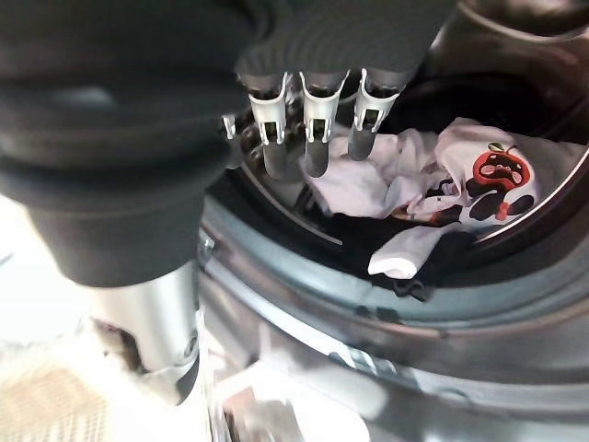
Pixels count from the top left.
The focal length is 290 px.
Q: What depth would a depth sensor at the camera report for the surface at (107, 185) in centimetres?
A: 5.1 cm.
Q: How far away from the viewer does the surface at (168, 261) sit in centimetres?
A: 7.1 cm.
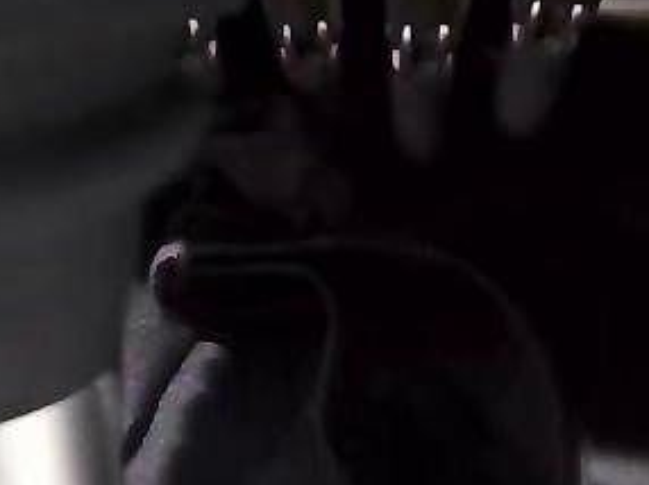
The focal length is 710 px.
Q: What depth would a depth sensor at the camera report for the surface at (1, 477) in centimetres?
A: 7.2 cm.
Q: How far away from the viewer does the surface at (105, 57) sit in centimetres?
A: 5.7 cm.
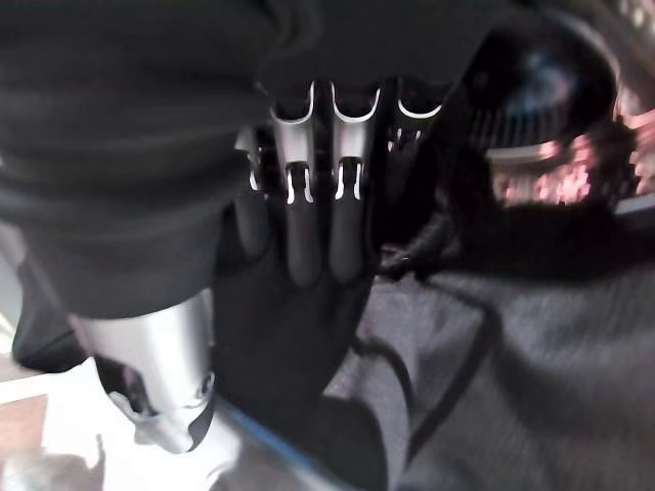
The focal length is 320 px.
Q: What depth would a depth sensor at the camera report for the surface at (188, 293) in centimetres?
A: 7.0 cm.
Q: How far away from the viewer does the surface at (376, 121) sit in centimetres?
A: 9.9 cm.
